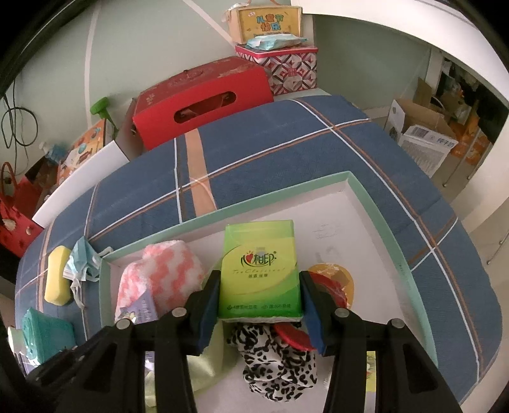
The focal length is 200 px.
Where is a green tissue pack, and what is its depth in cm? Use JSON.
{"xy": [260, 286], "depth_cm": 10.4}
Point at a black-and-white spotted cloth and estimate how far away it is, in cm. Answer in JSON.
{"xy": [278, 372], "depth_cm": 10.4}
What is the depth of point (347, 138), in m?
0.242
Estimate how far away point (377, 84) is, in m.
0.737
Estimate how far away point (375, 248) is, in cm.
16.5
